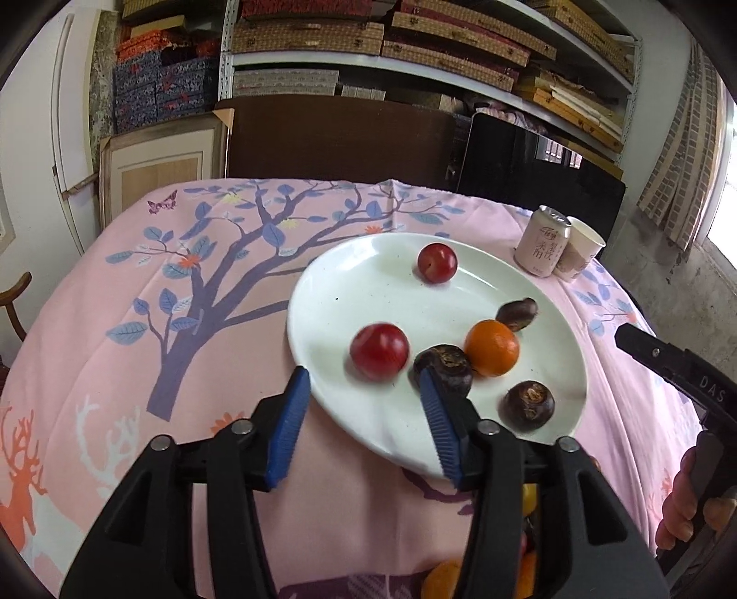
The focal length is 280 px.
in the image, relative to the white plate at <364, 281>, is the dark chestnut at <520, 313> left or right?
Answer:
Right.
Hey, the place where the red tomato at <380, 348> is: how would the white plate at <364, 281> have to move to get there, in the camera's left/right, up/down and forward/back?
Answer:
0.009 m right, 0.048 m down and 0.099 m back.
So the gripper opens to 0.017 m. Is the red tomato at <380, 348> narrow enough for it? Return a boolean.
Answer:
False
